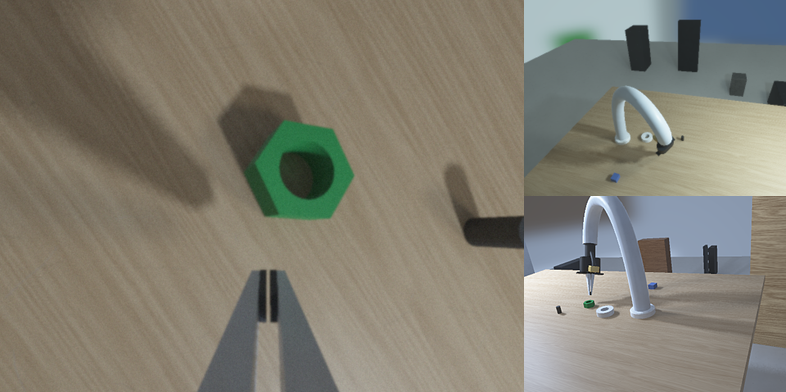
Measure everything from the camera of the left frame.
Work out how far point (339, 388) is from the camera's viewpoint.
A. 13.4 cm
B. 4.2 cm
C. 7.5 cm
A
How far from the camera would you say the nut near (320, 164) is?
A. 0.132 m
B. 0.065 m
A
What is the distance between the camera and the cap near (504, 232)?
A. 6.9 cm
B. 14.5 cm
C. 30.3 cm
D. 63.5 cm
B
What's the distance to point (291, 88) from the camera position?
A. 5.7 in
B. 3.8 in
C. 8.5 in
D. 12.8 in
A
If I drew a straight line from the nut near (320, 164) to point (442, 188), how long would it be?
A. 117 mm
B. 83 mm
B
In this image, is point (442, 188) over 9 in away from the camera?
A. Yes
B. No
B
